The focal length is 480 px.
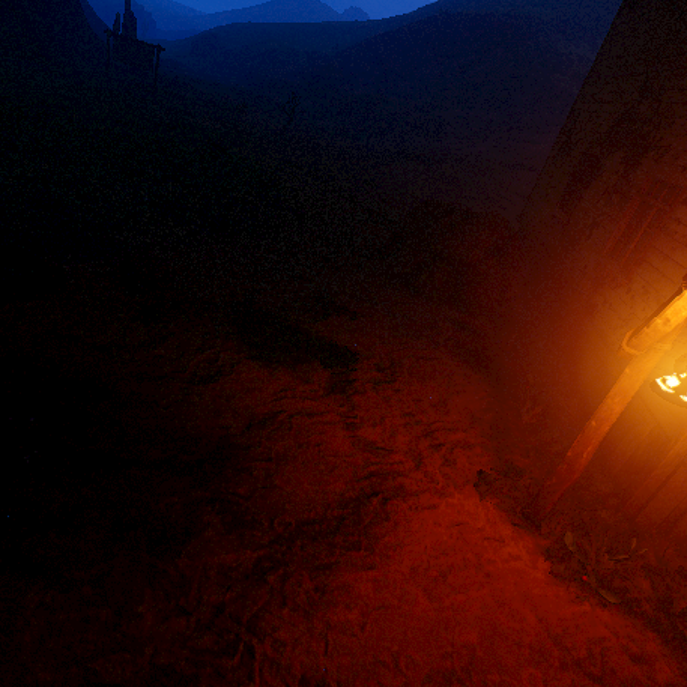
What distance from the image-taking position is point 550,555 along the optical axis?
16.3 ft

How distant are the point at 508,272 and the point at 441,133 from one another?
22526 mm

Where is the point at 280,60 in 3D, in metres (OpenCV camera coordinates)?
(-6.44, -28.35, 46.56)

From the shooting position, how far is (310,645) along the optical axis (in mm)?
3511

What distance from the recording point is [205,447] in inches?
187

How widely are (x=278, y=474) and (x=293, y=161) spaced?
15911mm

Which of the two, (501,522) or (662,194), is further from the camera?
(662,194)

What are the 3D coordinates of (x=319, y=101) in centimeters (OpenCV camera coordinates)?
(-193, -1837, 3561)

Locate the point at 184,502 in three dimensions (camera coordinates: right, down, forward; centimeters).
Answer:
(-140, 138, 415)

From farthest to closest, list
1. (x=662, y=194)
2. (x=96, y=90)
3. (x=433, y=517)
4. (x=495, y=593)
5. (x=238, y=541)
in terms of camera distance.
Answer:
1. (x=96, y=90)
2. (x=662, y=194)
3. (x=433, y=517)
4. (x=495, y=593)
5. (x=238, y=541)

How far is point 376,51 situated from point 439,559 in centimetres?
4532

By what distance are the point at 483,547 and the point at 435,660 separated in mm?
1314

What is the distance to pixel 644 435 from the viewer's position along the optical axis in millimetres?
6051

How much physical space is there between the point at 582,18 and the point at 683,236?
45093 millimetres

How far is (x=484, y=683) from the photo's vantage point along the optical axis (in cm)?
374

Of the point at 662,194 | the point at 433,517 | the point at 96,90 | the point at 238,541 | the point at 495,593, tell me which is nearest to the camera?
the point at 238,541

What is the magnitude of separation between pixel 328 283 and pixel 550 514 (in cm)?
545

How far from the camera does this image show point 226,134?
19.1 m

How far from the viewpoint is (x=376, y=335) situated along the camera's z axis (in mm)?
7958

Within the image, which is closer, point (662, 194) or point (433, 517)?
point (433, 517)

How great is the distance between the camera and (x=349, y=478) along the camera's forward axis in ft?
16.5

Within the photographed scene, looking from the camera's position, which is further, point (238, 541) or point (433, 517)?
point (433, 517)

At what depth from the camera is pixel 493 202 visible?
20.4 meters
